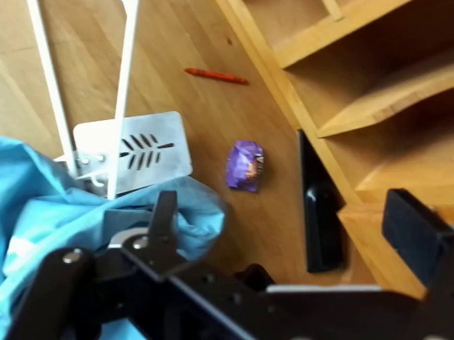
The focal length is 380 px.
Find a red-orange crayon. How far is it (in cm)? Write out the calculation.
Pixel: (217, 76)
Edges: (184, 70), (249, 82)
Size in pixels = √((249 − 184)² + (82 − 70)²) = 66 px
Physical size ≈ 9.0 cm
Depth = focal length × physical size / size in pixels = 380 × 9.0 / 66 = 51.8 cm
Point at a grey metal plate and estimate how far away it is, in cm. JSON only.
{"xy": [167, 130], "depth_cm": 41.4}
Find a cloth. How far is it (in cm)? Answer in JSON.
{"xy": [46, 214], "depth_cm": 34.3}
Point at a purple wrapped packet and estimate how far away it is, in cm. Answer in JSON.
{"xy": [244, 166], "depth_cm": 47.4}
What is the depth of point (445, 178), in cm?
29.9
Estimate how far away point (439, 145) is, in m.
0.351
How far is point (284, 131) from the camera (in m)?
0.531
